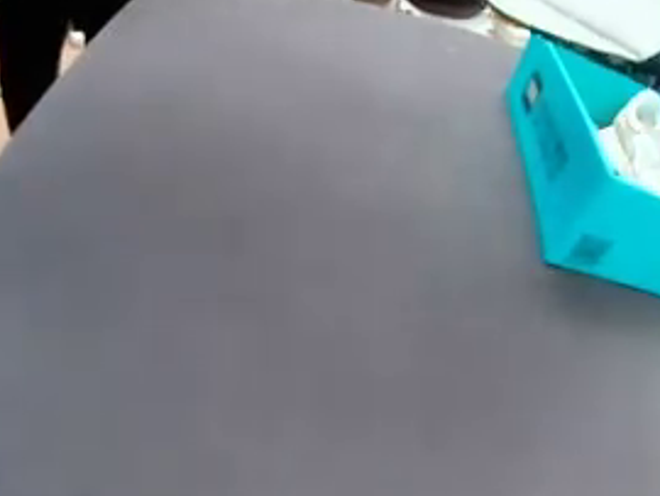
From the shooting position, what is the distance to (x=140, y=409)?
36.4 centimetres

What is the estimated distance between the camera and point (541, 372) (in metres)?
0.447

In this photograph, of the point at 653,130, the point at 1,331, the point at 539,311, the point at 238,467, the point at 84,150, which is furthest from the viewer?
the point at 653,130

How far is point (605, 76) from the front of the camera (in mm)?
710

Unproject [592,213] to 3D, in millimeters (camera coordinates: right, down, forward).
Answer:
(265, -44, 476)

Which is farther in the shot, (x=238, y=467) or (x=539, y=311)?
(x=539, y=311)

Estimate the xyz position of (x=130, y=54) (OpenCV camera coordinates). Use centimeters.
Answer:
(-28.8, -29.6, 68.7)

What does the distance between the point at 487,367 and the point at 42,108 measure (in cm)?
61.4

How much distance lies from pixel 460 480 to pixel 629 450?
0.625 feet

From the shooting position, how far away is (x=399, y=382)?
416 mm

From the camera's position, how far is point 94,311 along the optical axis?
413 millimetres

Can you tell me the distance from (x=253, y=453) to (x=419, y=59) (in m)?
0.664

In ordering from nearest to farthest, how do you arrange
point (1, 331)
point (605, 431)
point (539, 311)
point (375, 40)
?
point (1, 331) → point (605, 431) → point (539, 311) → point (375, 40)

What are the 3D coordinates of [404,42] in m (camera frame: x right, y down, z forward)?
(0.123, -0.354, 0.825)

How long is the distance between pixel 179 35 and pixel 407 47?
36.4cm

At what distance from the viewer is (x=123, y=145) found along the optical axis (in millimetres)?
554

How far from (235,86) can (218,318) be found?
14.13 inches

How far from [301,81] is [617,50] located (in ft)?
1.639

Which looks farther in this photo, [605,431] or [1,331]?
[605,431]

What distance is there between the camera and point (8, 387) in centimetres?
35.3

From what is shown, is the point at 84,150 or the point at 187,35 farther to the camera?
the point at 187,35

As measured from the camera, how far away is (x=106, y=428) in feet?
1.145

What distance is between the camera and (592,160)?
472mm
